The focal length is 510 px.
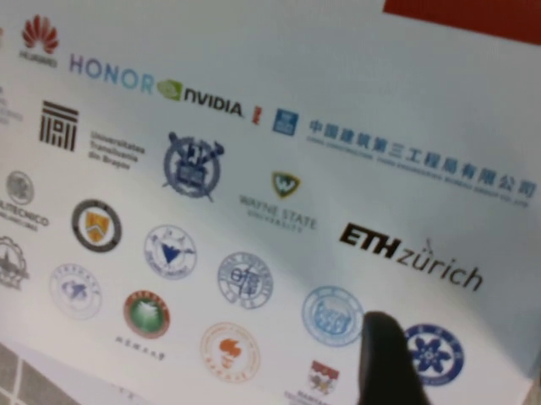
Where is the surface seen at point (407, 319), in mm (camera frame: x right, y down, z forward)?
(36, 28, 135)

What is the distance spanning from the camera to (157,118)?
0.145 metres

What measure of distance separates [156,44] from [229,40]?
0.071ft

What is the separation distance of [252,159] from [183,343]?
6.6 cm

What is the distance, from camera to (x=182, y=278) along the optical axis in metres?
0.157

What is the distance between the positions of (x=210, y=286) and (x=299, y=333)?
0.030 metres

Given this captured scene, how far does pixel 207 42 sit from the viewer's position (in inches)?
5.31

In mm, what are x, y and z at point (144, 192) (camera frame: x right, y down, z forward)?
(-37, -6, 153)

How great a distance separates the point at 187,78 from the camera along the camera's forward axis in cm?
13.9

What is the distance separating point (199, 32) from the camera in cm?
13.5

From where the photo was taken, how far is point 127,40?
0.470 feet

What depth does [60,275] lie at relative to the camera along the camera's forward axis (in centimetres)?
17.5

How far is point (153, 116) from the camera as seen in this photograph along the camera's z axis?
5.73 inches

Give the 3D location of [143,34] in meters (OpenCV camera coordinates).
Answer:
(-0.034, -0.049, 0.141)

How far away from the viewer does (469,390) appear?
0.133 m
